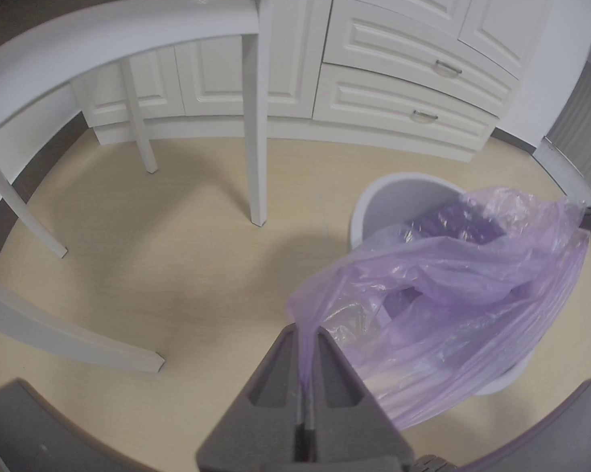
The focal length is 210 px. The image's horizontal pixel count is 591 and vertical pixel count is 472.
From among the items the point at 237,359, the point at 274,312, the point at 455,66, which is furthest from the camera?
the point at 455,66

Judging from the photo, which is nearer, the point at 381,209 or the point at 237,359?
the point at 381,209

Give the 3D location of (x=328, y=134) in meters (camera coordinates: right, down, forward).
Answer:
(0.112, -0.347, 0.657)

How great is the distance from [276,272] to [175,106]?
0.58 m

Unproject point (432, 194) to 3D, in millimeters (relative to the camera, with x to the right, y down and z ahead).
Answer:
(174, -51, 230)

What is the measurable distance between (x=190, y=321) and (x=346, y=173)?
0.54m

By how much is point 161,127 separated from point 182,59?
24.7 cm

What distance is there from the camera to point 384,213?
23.8 centimetres

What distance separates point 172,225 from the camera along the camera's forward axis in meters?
0.42

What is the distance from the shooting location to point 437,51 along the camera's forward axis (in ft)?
1.28

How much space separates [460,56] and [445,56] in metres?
0.06

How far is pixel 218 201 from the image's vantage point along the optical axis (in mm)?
477

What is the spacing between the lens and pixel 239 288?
36.6 cm

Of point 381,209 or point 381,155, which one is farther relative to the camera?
point 381,155

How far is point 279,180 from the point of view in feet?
1.77

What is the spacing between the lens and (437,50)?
0.39 meters

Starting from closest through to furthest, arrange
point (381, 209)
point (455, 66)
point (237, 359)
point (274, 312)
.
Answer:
point (381, 209), point (237, 359), point (274, 312), point (455, 66)

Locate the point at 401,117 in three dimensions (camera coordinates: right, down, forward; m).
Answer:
(0.363, -0.403, 0.597)

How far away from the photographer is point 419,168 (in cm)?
67.2

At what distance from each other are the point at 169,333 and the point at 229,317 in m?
0.11

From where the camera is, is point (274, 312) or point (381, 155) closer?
point (274, 312)

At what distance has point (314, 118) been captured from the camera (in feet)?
1.97

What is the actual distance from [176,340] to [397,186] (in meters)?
0.40
